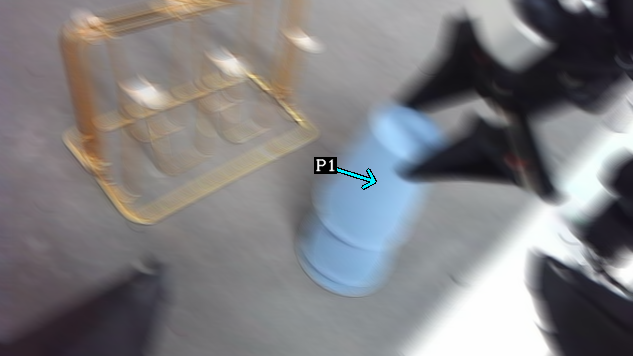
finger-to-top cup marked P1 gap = 24.2 centimeters
